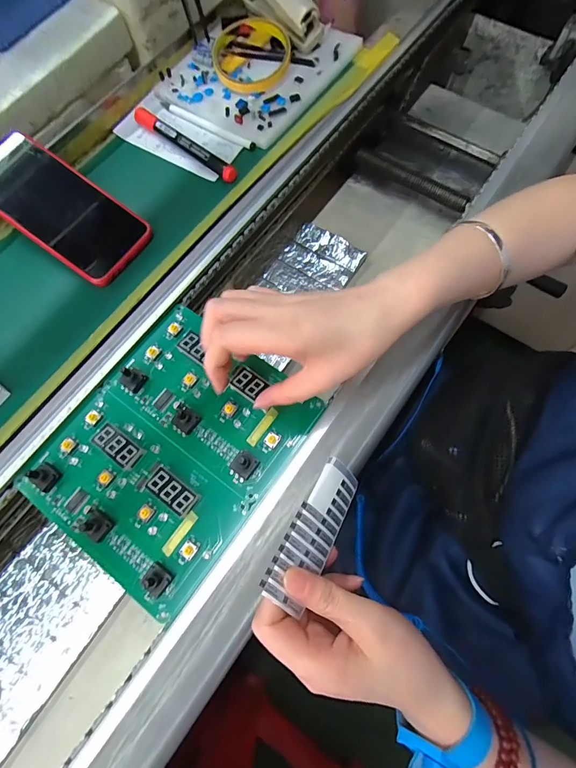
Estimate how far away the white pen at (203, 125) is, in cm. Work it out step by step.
Opposite edges: (162, 103), (254, 147)
True span across the line of sight ~ 11.0 cm
Apparent span = sqrt((254 - 162)**2 + (147 - 103)**2) = 102 px
Focal length ~ 390 px
Distance from the camera = focal length * true span / apparent span = 390 * 11.0 / 102 = 42.1 cm
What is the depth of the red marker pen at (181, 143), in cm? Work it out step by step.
Opposite edges: (134, 110), (236, 179)
True span across the line of sight ~ 12.7 cm
Apparent span = sqrt((236 - 134)**2 + (179 - 110)**2) = 123 px
Distance from the camera = focal length * true span / apparent span = 390 * 12.7 / 123 = 40.3 cm
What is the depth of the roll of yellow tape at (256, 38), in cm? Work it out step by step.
Opposite edges: (212, 55), (291, 55)
True span across the line of sight ~ 8.5 cm
Apparent span = 291 - 212 = 79 px
Distance from the camera = focal length * true span / apparent span = 390 * 8.5 / 79 = 42.0 cm
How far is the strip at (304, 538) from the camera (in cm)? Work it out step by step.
Opposite edges: (344, 467), (278, 606)
True span across the line of sight ~ 9.4 cm
Apparent span = sqrt((344 - 278)**2 + (606 - 467)**2) = 154 px
Distance from the camera = focal length * true span / apparent span = 390 * 9.4 / 154 = 23.8 cm
